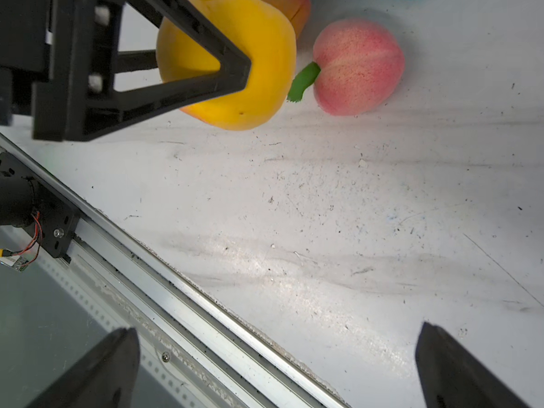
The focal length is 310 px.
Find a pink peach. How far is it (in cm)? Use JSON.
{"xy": [356, 52], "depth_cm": 23.0}
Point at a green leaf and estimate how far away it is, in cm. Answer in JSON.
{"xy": [307, 75], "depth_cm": 24.5}
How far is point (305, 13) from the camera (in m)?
0.285
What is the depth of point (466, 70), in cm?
25.9
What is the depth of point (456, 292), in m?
0.244
